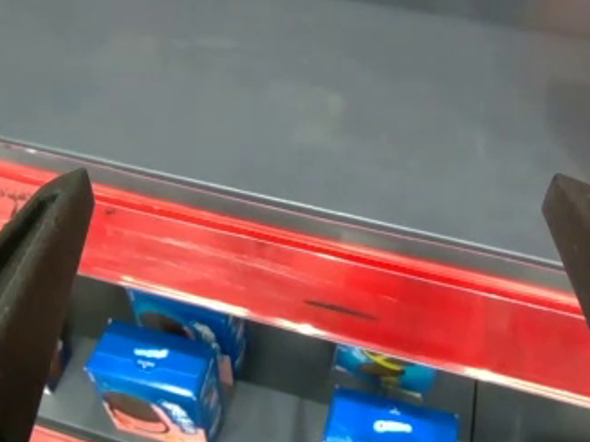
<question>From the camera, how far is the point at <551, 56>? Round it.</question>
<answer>9 inches</answer>
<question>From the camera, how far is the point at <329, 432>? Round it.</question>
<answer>15 inches</answer>
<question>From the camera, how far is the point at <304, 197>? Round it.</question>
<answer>7 inches</answer>
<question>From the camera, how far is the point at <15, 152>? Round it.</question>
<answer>8 inches</answer>
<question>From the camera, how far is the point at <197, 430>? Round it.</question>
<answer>18 inches</answer>
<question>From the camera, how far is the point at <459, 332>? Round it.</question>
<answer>7 inches</answer>
